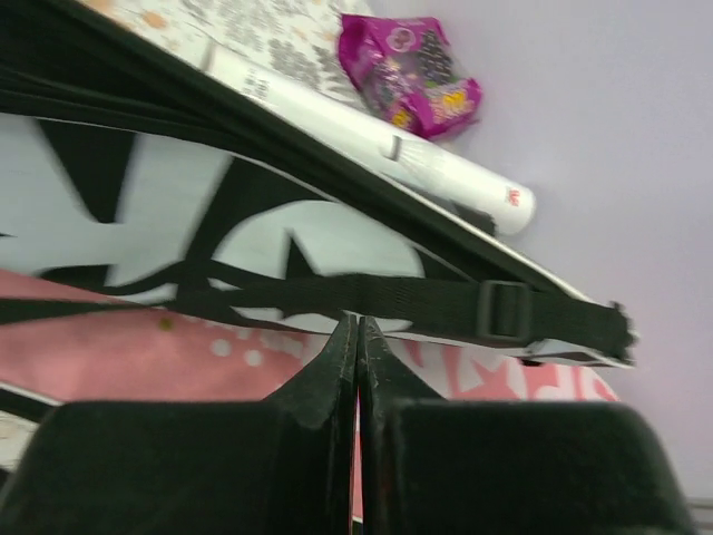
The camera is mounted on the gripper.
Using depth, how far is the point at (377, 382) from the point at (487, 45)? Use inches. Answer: About 22 inches.
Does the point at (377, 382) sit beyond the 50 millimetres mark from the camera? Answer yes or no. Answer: Yes.
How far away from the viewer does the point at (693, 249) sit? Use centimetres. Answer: About 45 centimetres.
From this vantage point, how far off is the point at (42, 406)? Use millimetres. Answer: About 243 millimetres.
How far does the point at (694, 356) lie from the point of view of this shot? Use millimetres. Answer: About 487 millimetres.
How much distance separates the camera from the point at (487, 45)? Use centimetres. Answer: About 53 centimetres.
